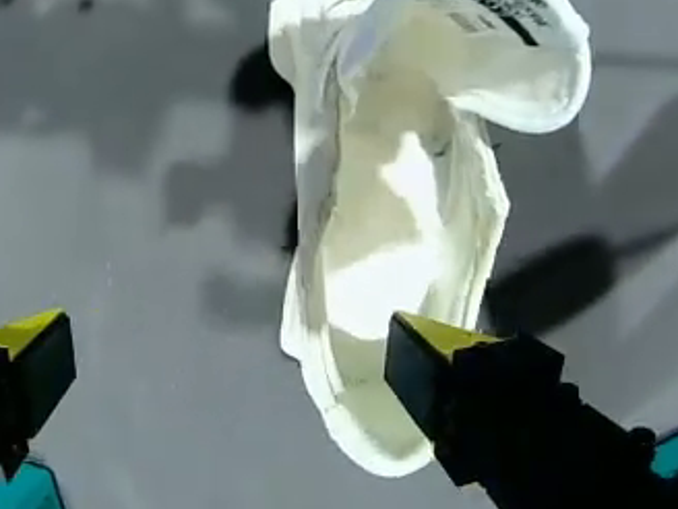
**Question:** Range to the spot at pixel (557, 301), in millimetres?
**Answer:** Estimated at 279 mm.

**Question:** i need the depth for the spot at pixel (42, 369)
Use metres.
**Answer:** About 0.076 m from the camera.

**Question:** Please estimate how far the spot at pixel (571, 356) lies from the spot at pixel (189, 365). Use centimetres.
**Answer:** Roughly 27.0 cm in a straight line.

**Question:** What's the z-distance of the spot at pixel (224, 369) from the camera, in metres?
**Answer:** Maybe 0.270 m.

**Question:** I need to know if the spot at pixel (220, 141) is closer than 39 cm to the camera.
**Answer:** Yes.

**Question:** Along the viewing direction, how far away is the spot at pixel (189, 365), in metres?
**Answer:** Looks like 0.268 m.

